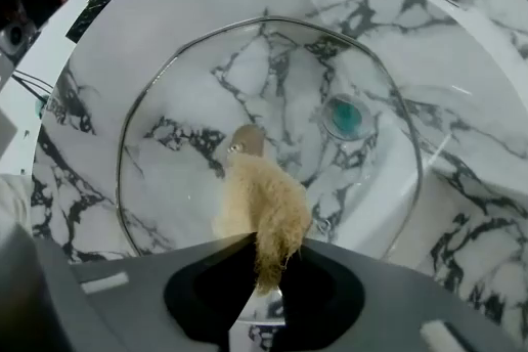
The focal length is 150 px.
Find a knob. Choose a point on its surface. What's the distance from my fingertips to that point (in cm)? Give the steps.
Where the fingertips would meet: pixel (261, 234), depth ≈ 10.7 cm
Knob: pixel (246, 142), depth ≈ 18.4 cm
Ahead = object depth - fingertip depth = 18.4 - 10.7 = 7.7 cm
Right of the fingertips ≈ -2.4 cm
Down from the fingertips ≈ -7.6 cm
Distance = sqrt(ahead^2 + right^2 + down^2) = sqrt(7.7^2 + (-2.4)^2 + (-7.6)^2) = 11.1 cm
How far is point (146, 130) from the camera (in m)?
0.220
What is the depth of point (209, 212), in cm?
17.7
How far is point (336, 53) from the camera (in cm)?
15.7
